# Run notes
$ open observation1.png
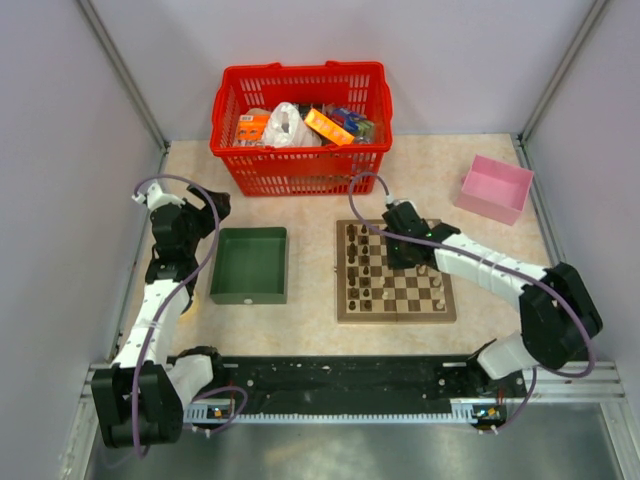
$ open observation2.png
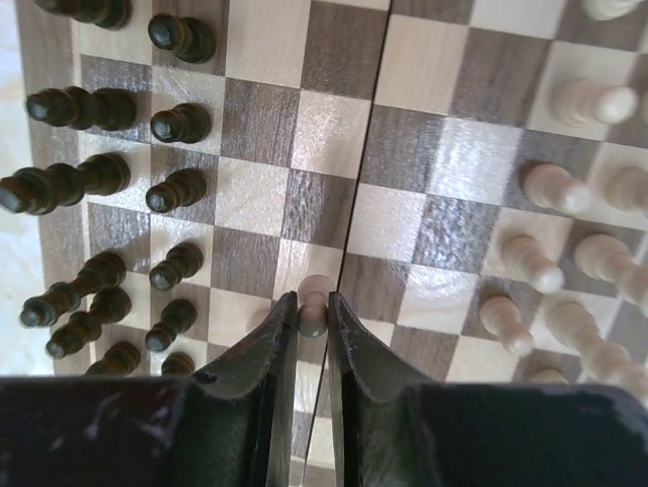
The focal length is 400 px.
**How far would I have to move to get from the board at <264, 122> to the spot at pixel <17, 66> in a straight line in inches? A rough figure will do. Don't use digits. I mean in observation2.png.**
Five inches.

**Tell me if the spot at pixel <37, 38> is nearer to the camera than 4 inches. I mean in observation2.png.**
No.

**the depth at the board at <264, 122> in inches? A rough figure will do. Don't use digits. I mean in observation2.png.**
Six inches.

